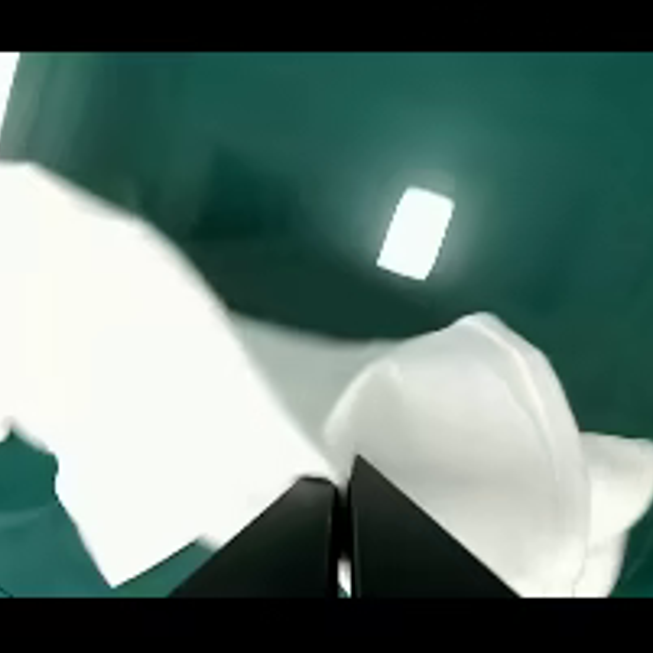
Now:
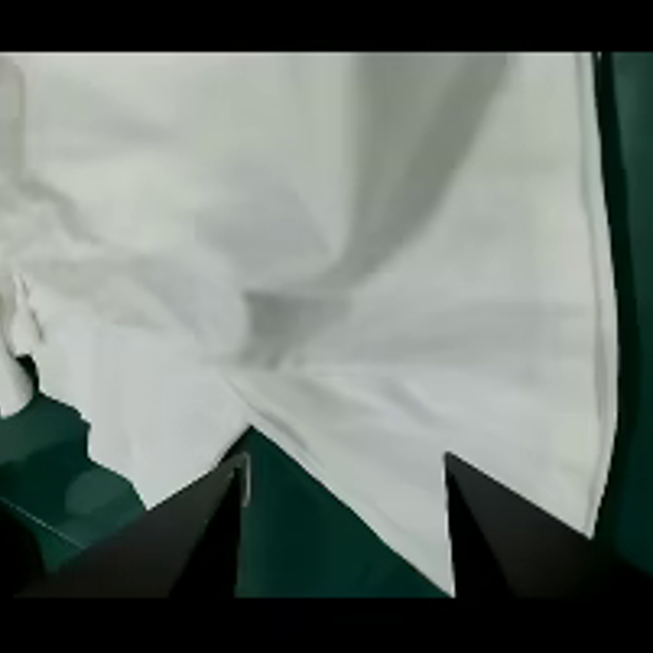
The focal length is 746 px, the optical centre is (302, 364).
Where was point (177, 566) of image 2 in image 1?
on the gripper
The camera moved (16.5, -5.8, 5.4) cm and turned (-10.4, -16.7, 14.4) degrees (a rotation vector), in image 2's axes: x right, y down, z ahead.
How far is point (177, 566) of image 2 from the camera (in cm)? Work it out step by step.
Match in image 1: it moves with the camera, so can't triangulate
Depth by eye ≈ 12.0 cm
